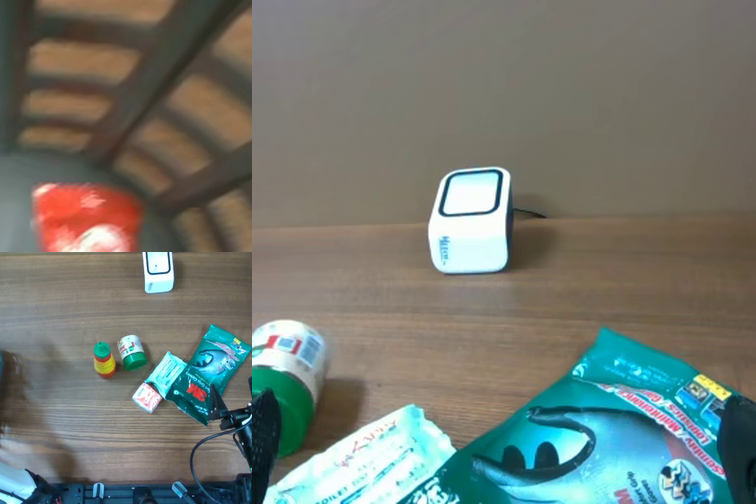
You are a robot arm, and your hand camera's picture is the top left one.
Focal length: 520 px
Which one's nearer, point (197,160) or point (30,167)? Answer in JSON.

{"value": "point (197,160)"}

From where this photo was taken, how far away is point (159,237)? Use centimeters. Answer in JSON.

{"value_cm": 15.7}

depth from camera for point (121,238)
Use centimeters. Answer in JSON.

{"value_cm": 15.4}

